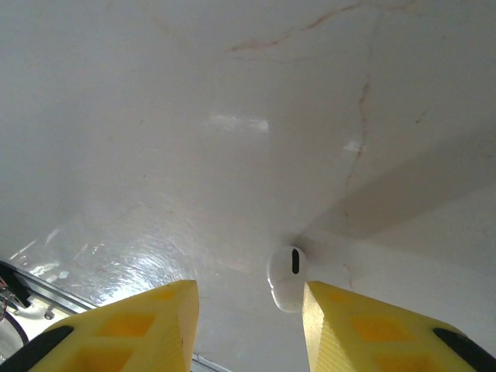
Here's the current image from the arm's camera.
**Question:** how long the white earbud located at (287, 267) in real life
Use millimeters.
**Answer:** 25 mm

